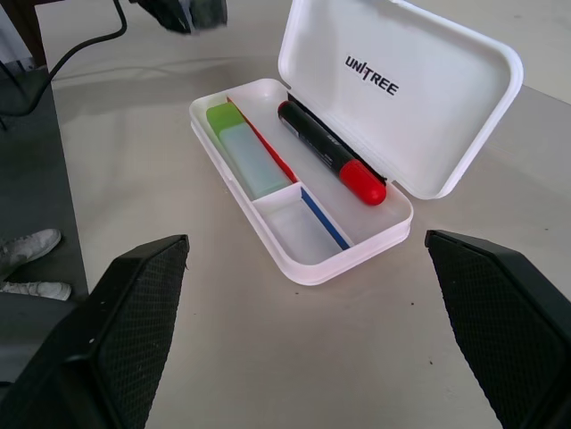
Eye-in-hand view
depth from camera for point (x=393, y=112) 23.6 centimetres from the camera.
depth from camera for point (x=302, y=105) 31.1 centimetres from the camera.
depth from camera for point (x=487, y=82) 18.0 centimetres from the camera.
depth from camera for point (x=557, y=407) 5.7 centimetres from the camera.
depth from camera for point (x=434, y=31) 19.5 centimetres from the camera.
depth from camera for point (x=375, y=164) 25.9 centimetres from the camera.
